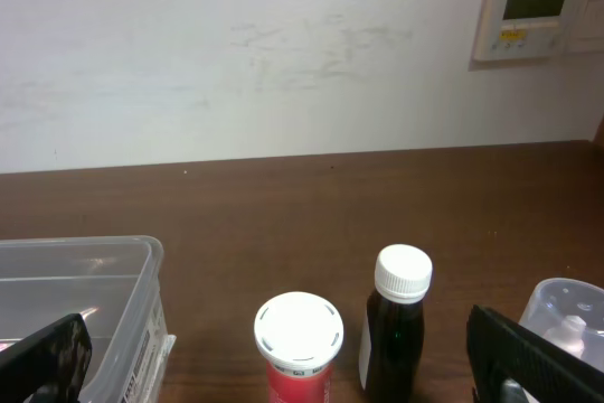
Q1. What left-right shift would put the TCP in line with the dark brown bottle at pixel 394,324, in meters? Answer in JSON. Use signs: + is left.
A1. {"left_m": -0.075}

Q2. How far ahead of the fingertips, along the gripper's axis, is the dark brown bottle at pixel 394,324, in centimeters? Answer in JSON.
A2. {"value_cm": 8.9}

